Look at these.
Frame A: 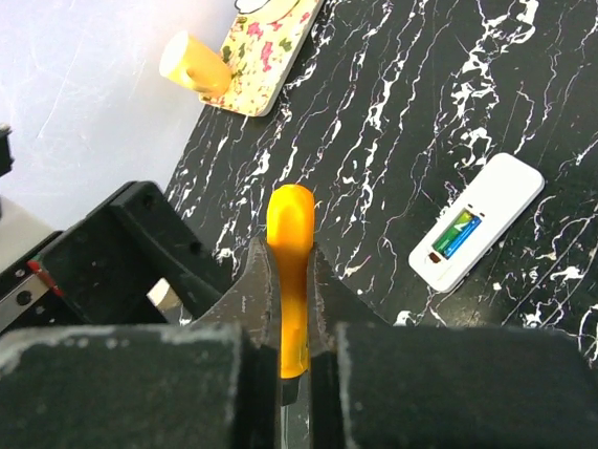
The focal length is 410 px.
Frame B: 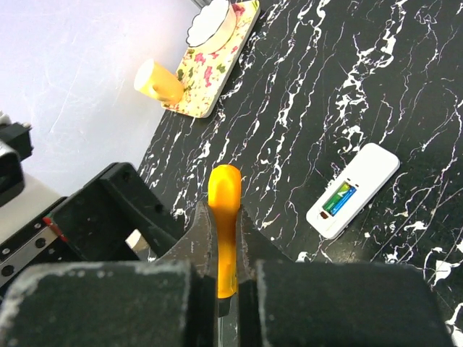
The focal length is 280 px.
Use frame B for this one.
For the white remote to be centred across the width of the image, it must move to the left.
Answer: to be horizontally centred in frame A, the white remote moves left.
